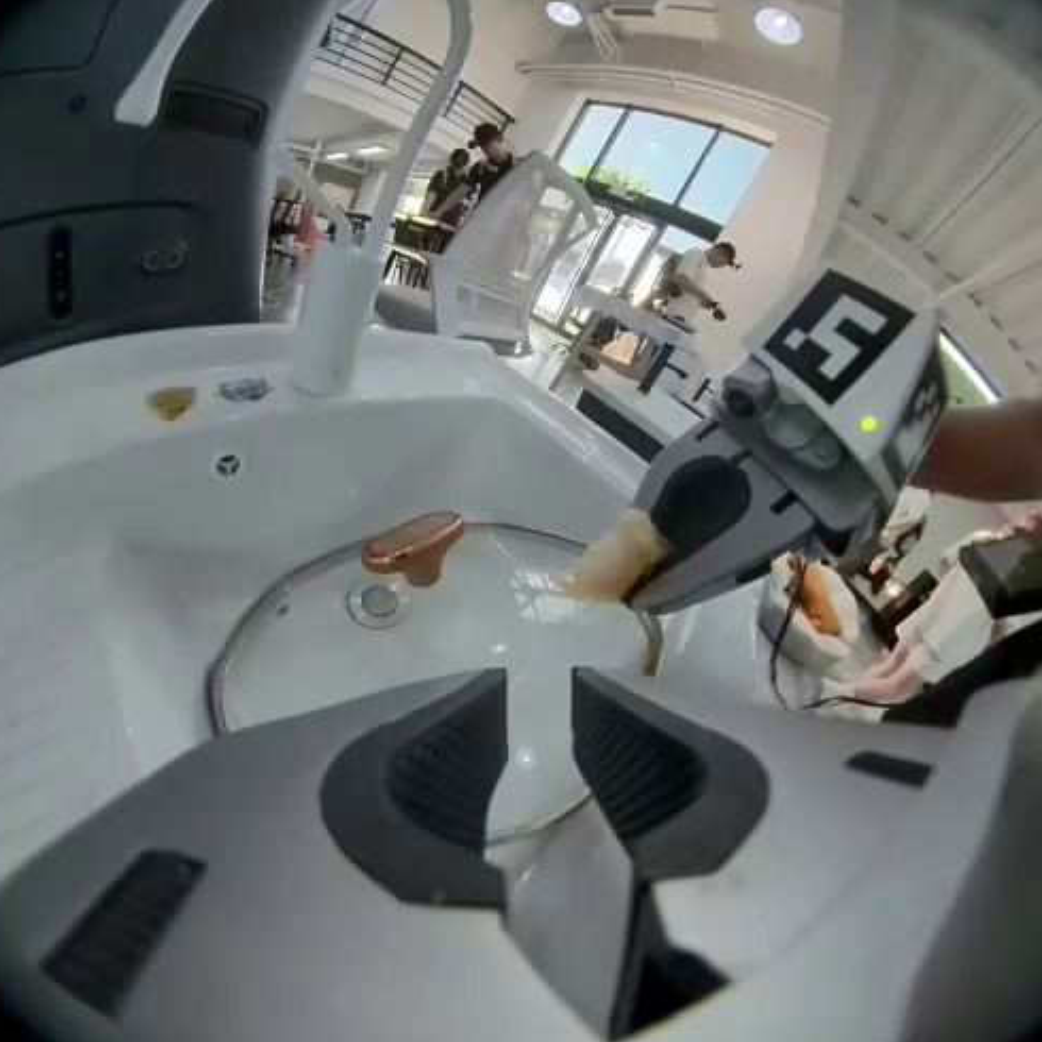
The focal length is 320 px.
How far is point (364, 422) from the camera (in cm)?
26.3
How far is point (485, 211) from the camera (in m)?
0.595
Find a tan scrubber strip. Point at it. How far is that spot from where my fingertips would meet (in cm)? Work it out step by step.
Where the fingertips would meet: pixel (552, 649), depth ≈ 11.0 cm
Tan scrubber strip: pixel (619, 558), depth ≈ 14.9 cm
Forward = object depth - fingertip depth = 14.9 - 11.0 = 3.9 cm
Right of the fingertips ≈ 3.5 cm
Down from the fingertips ≈ -2.7 cm
Straight-line distance = sqrt(forward^2 + right^2 + down^2) = sqrt(3.9^2 + 3.5^2 + (-2.7)^2) = 5.9 cm
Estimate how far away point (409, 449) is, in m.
0.321
